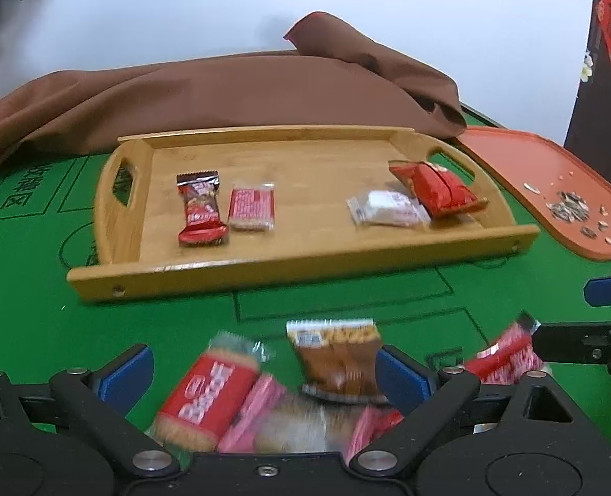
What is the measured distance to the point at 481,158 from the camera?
0.490 metres

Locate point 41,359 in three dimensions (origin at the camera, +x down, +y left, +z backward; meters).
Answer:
(0.067, 0.157, -0.183)

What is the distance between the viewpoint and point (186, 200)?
29.6 centimetres

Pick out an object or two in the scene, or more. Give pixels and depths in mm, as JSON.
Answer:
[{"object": "bamboo tray", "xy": [300, 266], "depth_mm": 252}, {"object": "red biscuit pack", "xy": [212, 397], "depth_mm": 172}, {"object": "brown cloth", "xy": [217, 96], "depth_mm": 448}, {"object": "red nut bag", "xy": [436, 186], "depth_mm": 323}, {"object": "white packet", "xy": [387, 207], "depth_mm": 305}, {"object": "red wafer packet", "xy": [251, 201], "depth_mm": 314}]

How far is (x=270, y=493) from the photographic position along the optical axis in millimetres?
52

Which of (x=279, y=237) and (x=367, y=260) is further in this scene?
(x=279, y=237)

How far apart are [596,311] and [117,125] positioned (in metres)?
0.547

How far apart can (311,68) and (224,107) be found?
18.8 cm

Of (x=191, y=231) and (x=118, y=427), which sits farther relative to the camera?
(x=191, y=231)

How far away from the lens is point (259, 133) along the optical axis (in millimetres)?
439

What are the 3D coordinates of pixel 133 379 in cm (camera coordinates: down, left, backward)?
(4.4, 5.7, -11.4)

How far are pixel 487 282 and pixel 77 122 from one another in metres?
0.464

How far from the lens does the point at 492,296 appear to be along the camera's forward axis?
10.73 inches

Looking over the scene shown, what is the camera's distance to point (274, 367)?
206mm

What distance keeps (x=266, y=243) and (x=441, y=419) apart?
0.220 metres

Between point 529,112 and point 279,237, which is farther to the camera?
point 529,112

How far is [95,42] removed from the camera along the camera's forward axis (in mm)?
758

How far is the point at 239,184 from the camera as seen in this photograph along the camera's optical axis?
339mm
